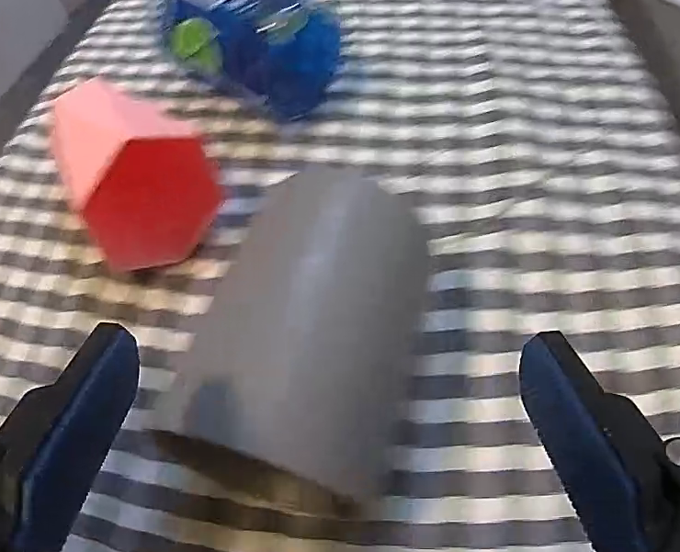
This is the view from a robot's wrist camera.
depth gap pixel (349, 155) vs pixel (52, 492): 20.9 cm
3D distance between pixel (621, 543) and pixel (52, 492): 8.4 cm
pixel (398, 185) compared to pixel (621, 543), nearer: Pixel (621, 543)
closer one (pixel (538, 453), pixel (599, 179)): Pixel (538, 453)
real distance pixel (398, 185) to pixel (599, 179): 10.2 cm
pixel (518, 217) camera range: 24.8 cm
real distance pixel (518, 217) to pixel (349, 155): 9.2 cm
